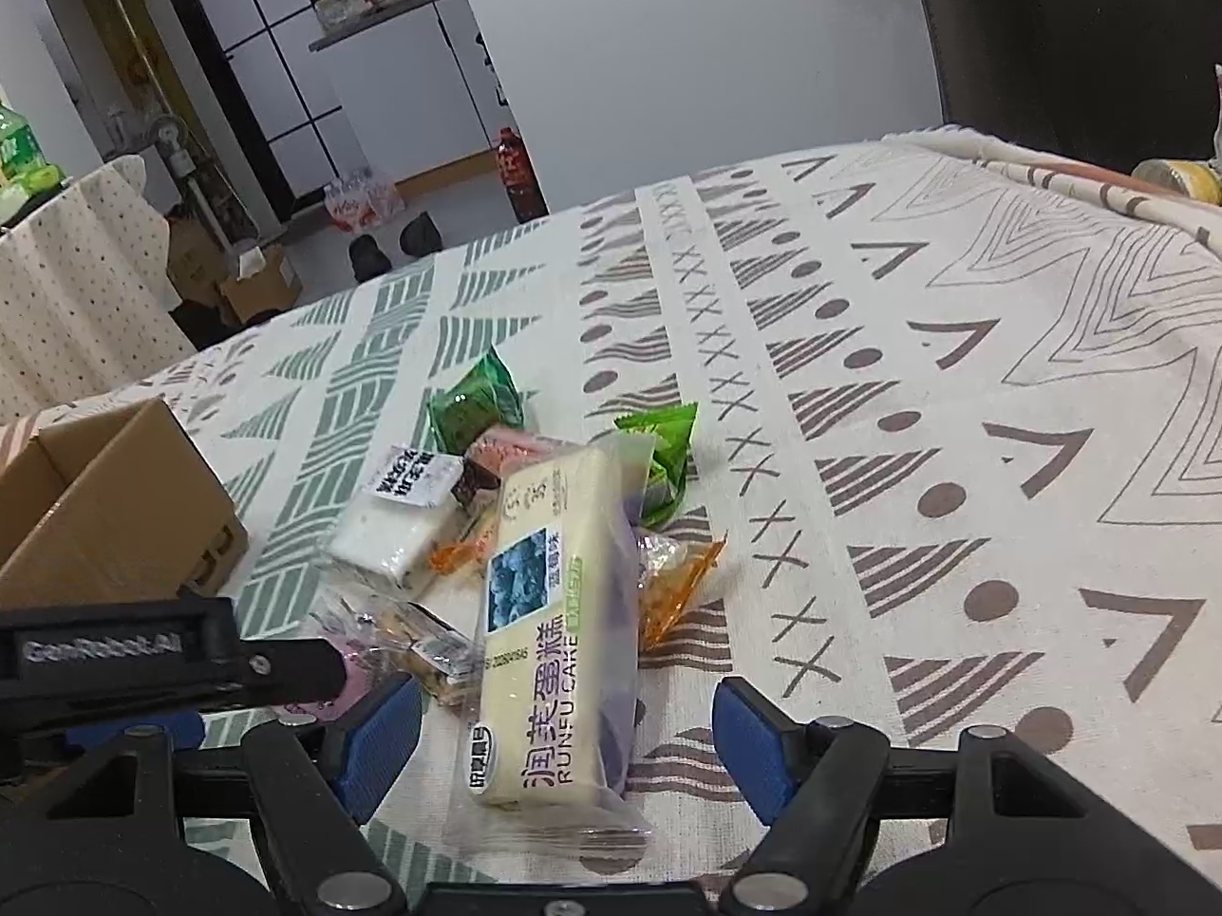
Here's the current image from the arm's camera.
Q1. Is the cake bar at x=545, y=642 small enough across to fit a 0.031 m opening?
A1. no

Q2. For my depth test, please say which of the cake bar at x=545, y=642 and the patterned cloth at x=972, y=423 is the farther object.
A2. the patterned cloth

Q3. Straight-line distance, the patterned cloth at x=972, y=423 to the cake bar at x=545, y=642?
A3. around 18.2 cm

